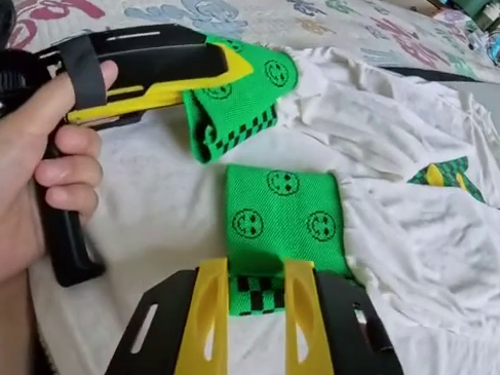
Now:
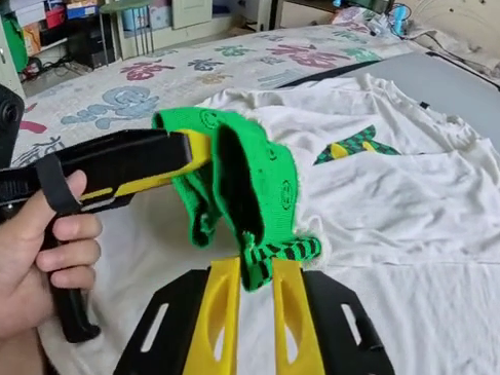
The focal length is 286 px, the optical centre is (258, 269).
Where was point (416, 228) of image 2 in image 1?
[482, 298]
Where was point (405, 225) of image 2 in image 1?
[475, 292]
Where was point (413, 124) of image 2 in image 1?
[499, 171]
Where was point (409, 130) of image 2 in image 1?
[495, 177]
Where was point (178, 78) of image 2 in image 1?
[273, 10]
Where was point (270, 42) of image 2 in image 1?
[375, 12]
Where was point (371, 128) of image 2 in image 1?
[464, 160]
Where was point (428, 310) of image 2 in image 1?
out of view
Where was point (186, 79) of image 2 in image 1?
[283, 15]
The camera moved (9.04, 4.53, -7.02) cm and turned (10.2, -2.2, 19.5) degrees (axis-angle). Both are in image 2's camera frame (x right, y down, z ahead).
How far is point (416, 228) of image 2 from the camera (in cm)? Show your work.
In image 1: (482, 298)
Lens distortion: too large to triangulate
Depth: about 36.6 cm
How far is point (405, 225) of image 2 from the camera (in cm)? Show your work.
In image 1: (475, 292)
Lens distortion: too large to triangulate
Depth: about 36.7 cm
